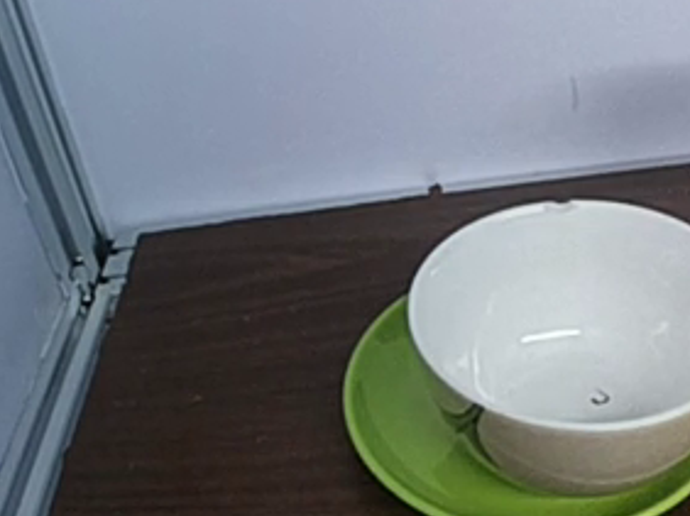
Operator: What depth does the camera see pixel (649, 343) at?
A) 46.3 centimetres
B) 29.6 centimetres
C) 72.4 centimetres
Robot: B)
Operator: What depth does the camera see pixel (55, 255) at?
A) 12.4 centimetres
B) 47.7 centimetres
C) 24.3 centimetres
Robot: B)
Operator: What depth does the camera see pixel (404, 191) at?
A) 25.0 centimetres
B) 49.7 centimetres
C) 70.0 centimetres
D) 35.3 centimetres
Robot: B)
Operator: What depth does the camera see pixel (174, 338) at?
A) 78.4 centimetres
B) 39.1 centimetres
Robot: B)
